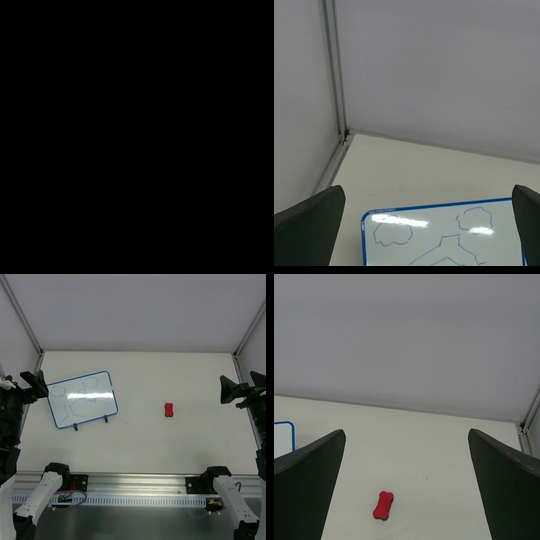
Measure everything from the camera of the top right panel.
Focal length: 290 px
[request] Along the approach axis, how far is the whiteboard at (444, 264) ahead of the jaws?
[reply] 3.9 inches
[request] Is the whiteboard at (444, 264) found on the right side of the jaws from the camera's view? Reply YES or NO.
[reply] YES
